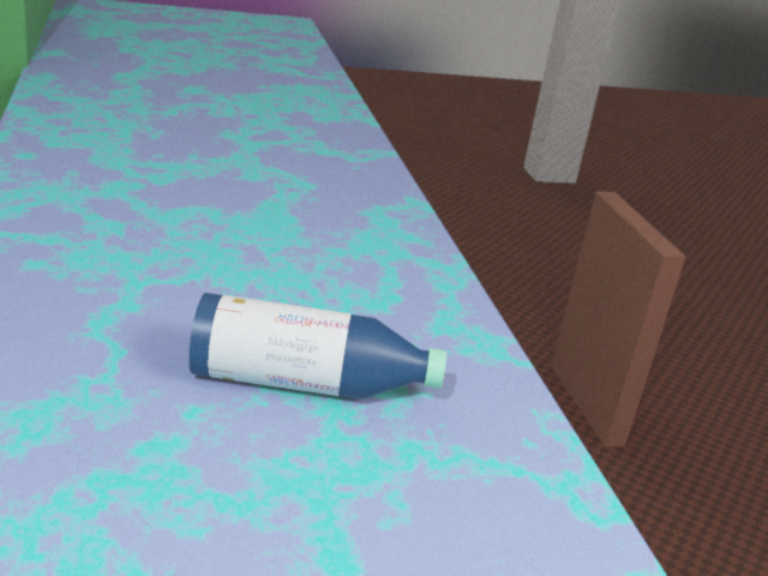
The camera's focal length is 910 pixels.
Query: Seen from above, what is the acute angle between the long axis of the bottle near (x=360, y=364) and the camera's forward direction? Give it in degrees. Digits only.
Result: 90
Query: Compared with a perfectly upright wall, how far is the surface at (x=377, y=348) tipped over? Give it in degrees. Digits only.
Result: 43
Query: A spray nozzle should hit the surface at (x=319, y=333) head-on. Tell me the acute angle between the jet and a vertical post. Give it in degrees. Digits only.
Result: 33
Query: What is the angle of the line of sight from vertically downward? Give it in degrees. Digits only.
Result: 62
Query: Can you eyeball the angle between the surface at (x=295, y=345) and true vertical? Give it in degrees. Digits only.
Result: 36
